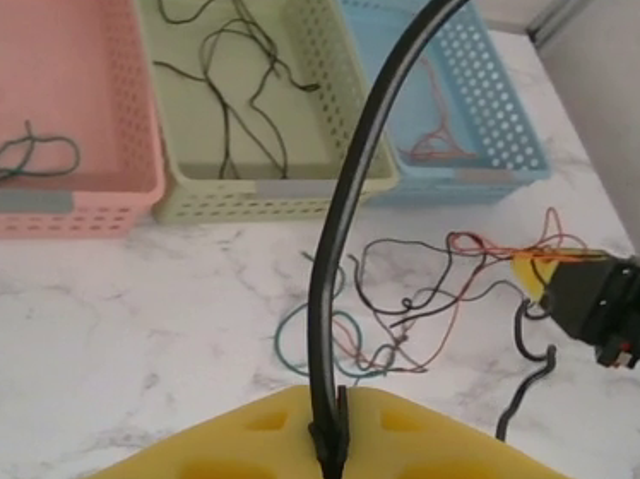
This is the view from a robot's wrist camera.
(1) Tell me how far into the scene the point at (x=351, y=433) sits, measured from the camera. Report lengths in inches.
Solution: approx. 3.1 in
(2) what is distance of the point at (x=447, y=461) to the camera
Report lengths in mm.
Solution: approx. 72 mm
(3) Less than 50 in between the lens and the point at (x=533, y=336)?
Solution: yes
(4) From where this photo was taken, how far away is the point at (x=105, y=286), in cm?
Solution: approx. 51.9 cm
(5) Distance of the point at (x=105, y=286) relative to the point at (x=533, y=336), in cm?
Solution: approx. 43.3 cm
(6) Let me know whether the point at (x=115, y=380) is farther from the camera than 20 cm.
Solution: yes
